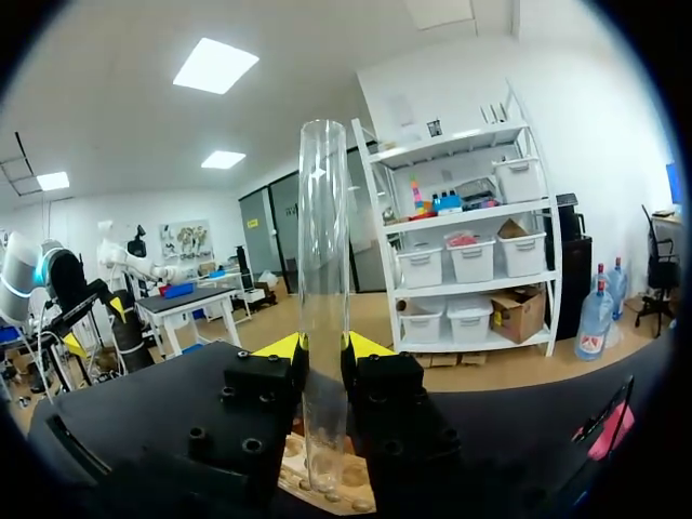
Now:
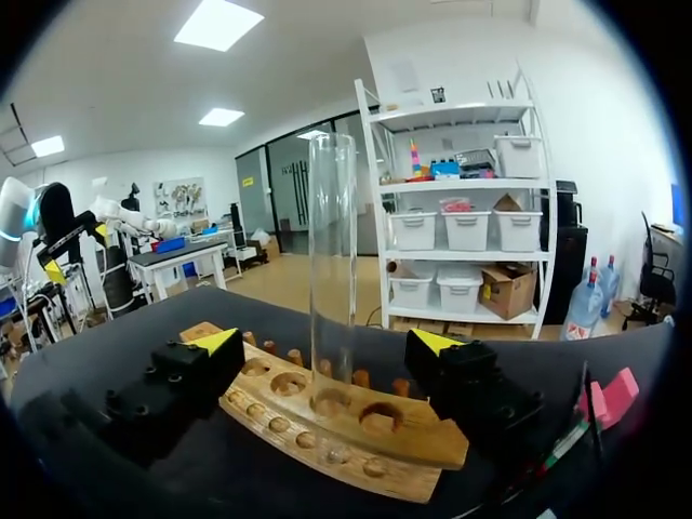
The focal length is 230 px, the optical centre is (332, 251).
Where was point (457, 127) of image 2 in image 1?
[455, 156]
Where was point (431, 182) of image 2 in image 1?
[435, 218]
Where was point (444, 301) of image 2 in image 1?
[456, 333]
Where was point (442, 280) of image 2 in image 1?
[452, 313]
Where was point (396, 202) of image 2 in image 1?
[401, 239]
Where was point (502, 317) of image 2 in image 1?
[514, 341]
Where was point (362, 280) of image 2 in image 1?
[373, 318]
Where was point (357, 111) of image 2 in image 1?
[356, 149]
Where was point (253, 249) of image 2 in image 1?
[261, 291]
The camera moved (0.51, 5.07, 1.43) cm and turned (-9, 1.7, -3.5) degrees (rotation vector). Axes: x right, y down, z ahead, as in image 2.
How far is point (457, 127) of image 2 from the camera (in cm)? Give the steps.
Match in image 1: (455, 156)
Lens distortion: too large to triangulate
Depth by eye ≈ 135.4 cm
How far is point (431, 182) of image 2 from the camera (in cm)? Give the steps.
Match in image 1: (435, 218)
Lens distortion: too large to triangulate
Depth by eye ≈ 118.2 cm
